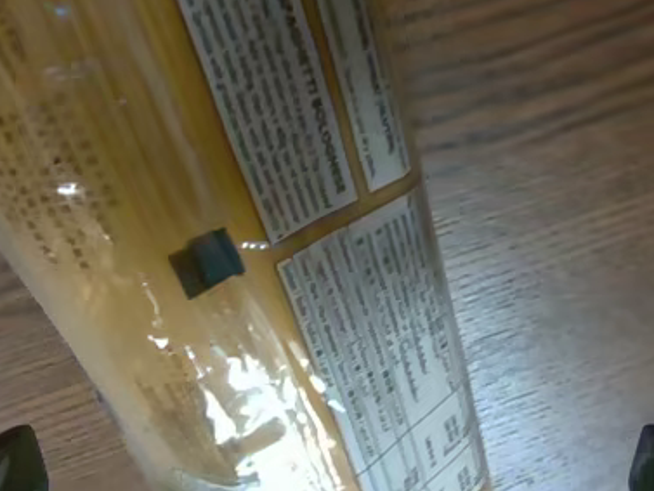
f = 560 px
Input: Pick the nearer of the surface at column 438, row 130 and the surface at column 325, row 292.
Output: surface at column 325, row 292
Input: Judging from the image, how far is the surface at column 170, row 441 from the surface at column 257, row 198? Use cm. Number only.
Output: 5.0
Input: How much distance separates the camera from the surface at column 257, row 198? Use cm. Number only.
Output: 8.7
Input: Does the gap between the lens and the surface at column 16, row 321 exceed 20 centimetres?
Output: No.
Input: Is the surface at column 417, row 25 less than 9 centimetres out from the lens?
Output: No.
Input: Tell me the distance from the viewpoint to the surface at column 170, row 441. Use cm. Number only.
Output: 10.3
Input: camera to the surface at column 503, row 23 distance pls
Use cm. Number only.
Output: 12.0
